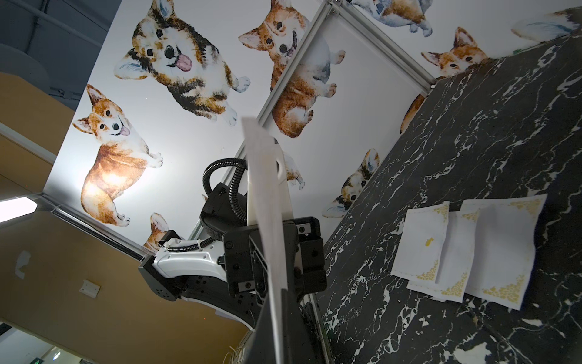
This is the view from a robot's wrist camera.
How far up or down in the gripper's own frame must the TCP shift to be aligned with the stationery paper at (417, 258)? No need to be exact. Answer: You'd move 19 cm down.
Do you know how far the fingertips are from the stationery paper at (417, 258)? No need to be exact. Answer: Looks like 38 cm.
